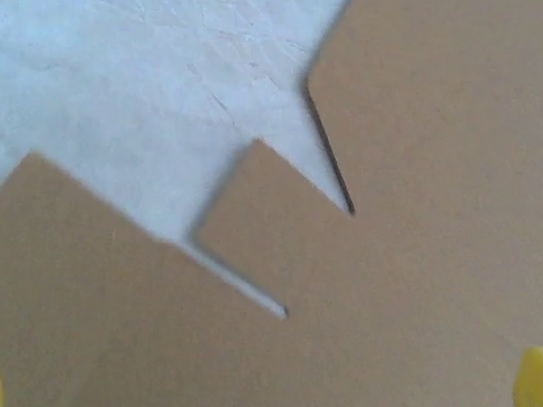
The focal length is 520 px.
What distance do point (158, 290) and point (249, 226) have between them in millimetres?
32

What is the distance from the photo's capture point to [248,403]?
145 mm

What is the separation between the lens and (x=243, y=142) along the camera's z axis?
15.3cm

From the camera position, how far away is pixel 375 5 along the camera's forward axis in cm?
18.5

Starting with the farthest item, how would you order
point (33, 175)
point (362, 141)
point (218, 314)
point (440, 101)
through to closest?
1. point (440, 101)
2. point (362, 141)
3. point (218, 314)
4. point (33, 175)

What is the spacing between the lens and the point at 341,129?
0.171 m

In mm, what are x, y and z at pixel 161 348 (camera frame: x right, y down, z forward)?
(-29, 38, 135)

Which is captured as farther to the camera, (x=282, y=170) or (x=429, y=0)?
(x=429, y=0)

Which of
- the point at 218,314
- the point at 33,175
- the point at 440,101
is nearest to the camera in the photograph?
the point at 33,175

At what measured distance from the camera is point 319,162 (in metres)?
0.166

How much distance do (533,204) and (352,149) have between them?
95 millimetres

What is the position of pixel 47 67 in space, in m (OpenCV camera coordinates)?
(-0.057, -0.034, 0.127)

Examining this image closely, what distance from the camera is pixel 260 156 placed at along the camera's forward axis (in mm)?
155

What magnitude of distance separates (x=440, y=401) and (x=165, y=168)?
4.82 inches

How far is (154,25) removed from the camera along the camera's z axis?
0.142 m

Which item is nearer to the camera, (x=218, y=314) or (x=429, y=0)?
(x=218, y=314)

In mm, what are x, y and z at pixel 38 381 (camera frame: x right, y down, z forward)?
(-55, 42, 120)

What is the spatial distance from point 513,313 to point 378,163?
0.084m

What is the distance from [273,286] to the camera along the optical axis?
153 mm

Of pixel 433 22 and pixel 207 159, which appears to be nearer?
pixel 207 159

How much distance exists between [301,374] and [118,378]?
0.177 ft

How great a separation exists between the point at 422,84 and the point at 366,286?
0.260 feet

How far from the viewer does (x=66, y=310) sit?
0.124 meters
